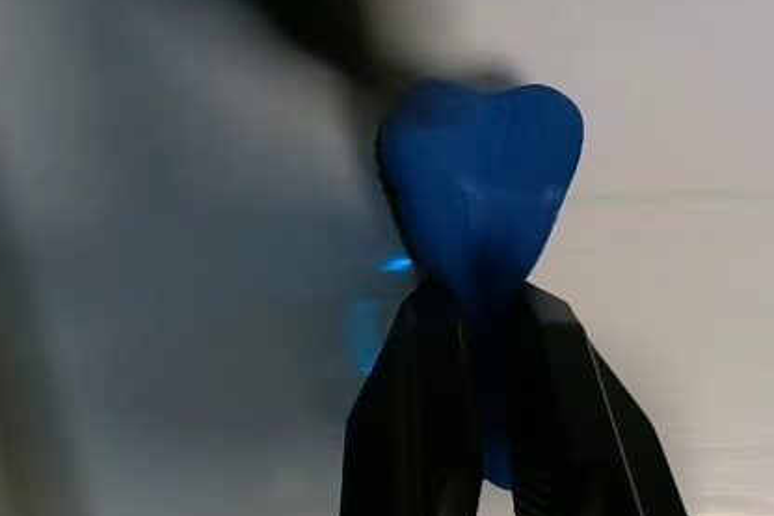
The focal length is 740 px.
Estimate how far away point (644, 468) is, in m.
0.09
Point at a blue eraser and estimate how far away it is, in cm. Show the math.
Pixel: (480, 176)
Opposite edges: (378, 154), (549, 230)
Size in the image = √((549 - 378)² + (230 - 154)²) = 187 px
Actual size ≈ 3.4 cm
Distance from the camera = focal length · actual size / size in the image = 740 · 3.4 / 187 = 13.5 cm
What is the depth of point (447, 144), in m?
0.13
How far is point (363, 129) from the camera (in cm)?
16.6
